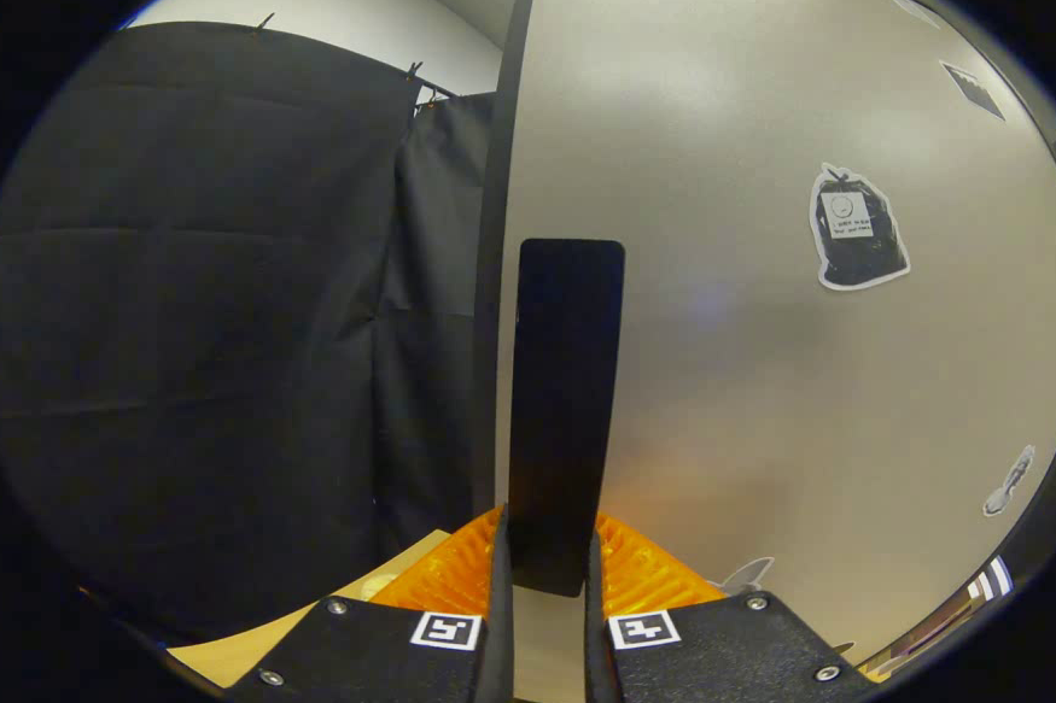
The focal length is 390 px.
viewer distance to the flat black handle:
11.8 cm
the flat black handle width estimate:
3.1 cm
